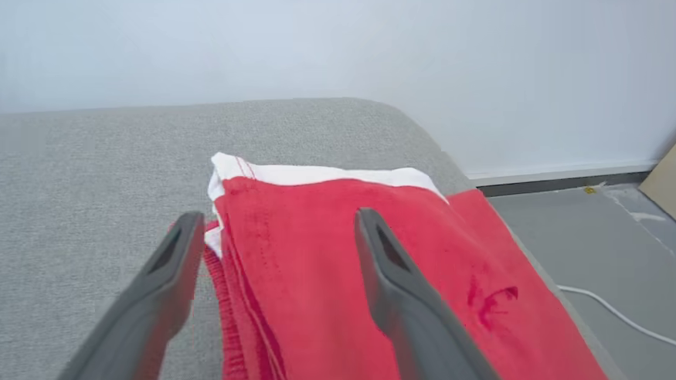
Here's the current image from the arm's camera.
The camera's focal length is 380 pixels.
Input: Could you estimate how far pixel (441,127) is from the camera in mm?
Output: 725
Input: Which of pixel (24,14) and pixel (535,327) is the camera farther from?
Output: pixel (24,14)
Input: Please estimate how far pixel (553,13) lies from pixel (535,327). [mm]
Output: 586
Input: So how far is pixel (98,222) from pixel (142,5) in mm?
Output: 344
Input: closer to camera: pixel (142,5) or pixel (98,222)?
Output: pixel (98,222)
Input: please estimate depth for pixel (553,13)
[mm]
Output: 638
Input: Find the depth of pixel (191,28). [mm]
Output: 489
Input: Please compute the straight-line distance between pixel (191,28) and pixel (24,14). [mm]
Output: 195
